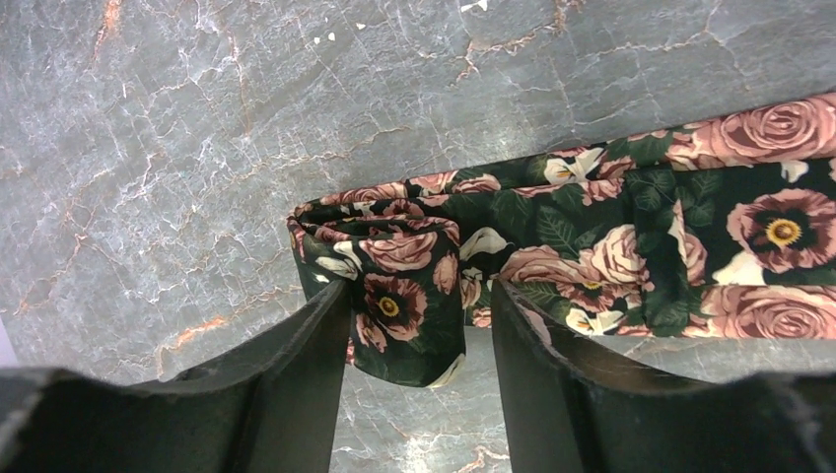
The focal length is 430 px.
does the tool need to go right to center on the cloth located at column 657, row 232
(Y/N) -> Y
